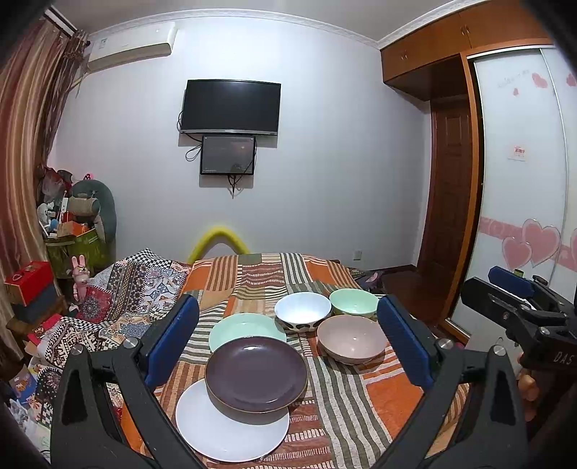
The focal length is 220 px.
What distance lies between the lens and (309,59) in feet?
4.911

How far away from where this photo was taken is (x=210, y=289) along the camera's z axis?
0.796m

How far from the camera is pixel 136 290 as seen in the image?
0.800 m

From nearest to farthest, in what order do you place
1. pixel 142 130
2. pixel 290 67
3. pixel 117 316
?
pixel 117 316, pixel 142 130, pixel 290 67

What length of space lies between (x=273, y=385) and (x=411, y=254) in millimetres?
2503

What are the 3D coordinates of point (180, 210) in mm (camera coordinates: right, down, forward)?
(-835, -174, 1551)

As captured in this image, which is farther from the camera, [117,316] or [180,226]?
[180,226]

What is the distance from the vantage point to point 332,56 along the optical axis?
5.032 feet

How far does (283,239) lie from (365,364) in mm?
1480

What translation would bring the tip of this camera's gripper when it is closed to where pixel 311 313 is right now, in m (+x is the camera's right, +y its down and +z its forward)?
(0.061, 0.183, 0.440)

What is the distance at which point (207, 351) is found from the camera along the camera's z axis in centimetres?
43.4

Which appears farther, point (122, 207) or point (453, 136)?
point (453, 136)

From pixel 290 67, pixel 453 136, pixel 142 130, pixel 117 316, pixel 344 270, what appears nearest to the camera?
pixel 117 316

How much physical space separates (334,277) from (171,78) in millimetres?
1843

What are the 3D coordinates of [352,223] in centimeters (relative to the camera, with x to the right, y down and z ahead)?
(58.8, -8.7, 200.0)

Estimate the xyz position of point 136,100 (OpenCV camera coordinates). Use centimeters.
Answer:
(-122.4, -105.6, 121.3)

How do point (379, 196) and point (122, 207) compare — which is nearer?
point (122, 207)

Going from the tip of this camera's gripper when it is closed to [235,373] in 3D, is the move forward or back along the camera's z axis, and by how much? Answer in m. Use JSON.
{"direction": "forward", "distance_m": 0.221}

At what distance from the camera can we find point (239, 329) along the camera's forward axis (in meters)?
0.516

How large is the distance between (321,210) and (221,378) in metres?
1.662

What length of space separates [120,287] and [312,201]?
1522 millimetres

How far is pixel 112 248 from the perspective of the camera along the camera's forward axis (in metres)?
1.424

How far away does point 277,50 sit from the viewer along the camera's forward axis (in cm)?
140.9

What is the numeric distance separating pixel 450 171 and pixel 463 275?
1.197 m

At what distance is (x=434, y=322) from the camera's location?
1398mm

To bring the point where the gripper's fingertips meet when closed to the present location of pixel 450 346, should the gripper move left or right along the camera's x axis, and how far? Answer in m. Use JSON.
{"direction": "right", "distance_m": 0.063}

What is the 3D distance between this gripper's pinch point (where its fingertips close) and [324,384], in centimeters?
34.5
